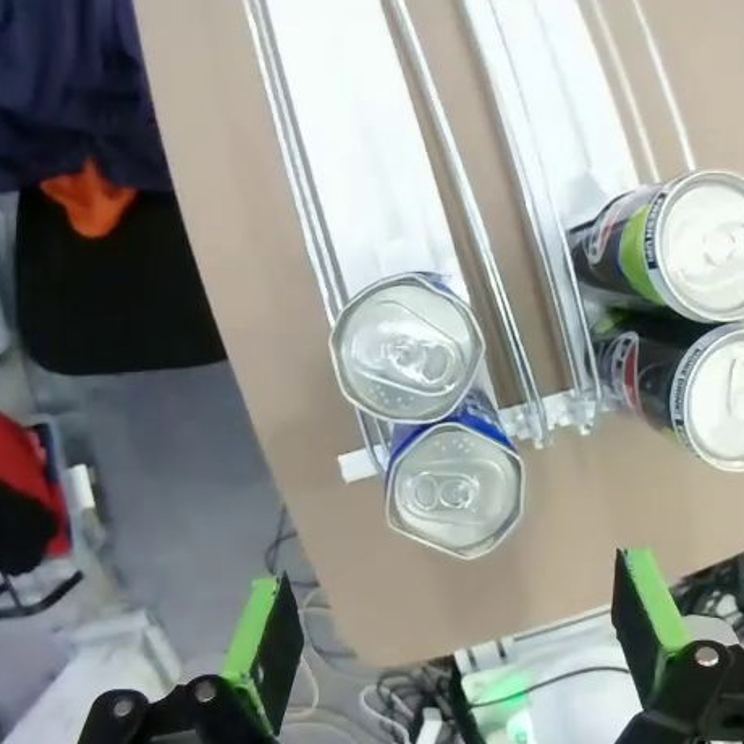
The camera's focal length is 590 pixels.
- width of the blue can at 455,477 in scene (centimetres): 5.2
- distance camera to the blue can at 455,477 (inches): 8.1
